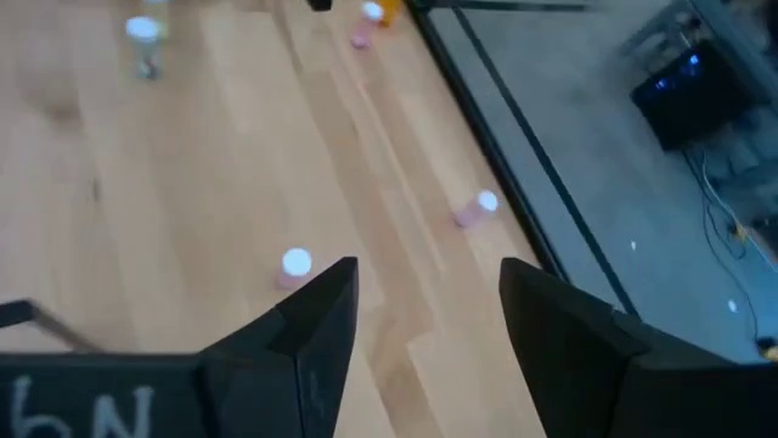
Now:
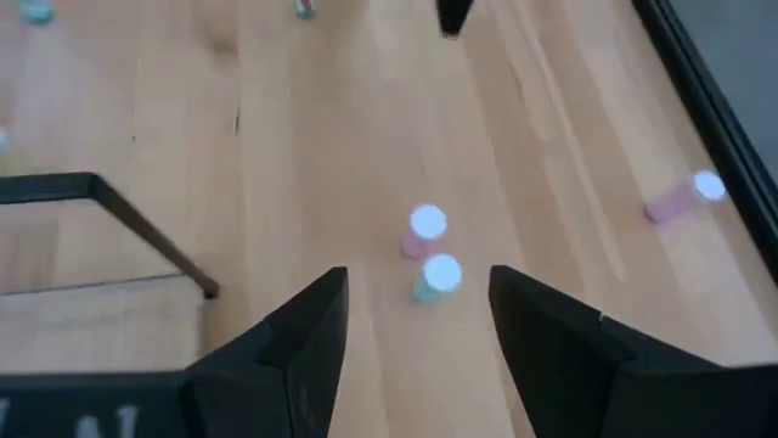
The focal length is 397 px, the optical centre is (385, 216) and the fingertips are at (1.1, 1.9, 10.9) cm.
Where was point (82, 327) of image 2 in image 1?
out of view
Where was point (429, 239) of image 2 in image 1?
[300, 276]
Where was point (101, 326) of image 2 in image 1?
out of view
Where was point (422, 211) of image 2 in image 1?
[290, 254]
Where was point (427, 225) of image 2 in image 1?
[296, 266]
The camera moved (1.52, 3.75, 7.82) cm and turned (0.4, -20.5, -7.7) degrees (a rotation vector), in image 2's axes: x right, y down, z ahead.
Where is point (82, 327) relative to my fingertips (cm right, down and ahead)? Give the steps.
Same point in image 1: out of view, so can't triangulate
Depth ≈ 24.9 cm
Right of the camera ≈ -19.4 cm
Down from the camera ≈ 7.1 cm
From the fingertips = (right, down, depth) - fingertips = (-19.4, 7.1, 24.9) - (1.1, 1.9, 10.9) = (-20.5, 5.2, 14.0) cm
Between the fingers? no
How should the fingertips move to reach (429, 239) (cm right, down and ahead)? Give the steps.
Same point in image 1: (300, 276)
Lens distortion: small
With the camera's turn undone = (300, 276) rotated by (-0.4, 20.5, 7.7) degrees = (436, 276)
Parallax in y = 276 - 239 = 37 px
Pixels from centre = 276 - 216 = 60 px
Depth = (focal length × move down - pixels from centre × move ahead) / parallax = (397 × 3.75 - 60 × 7.82) / 37 = (1488.75 - 469.2) / 37 = 1019.55 / 37 = 27.6 cm
Right of the camera = (x - centre x) × depth / focal length = (429 - 385) × 27.6 / 397 = 3.1 cm
Down from the camera = (y - centre y) × depth / focal length = (239 - 216) × 27.6 / 397 = 1.6 cm
From the fingertips = (right, down, depth) - fingertips = (3.1, 1.6, 27.6) - (1.1, 1.9, 10.9) = (2.0, -0.3, 16.7) cm
Between the fingers? no
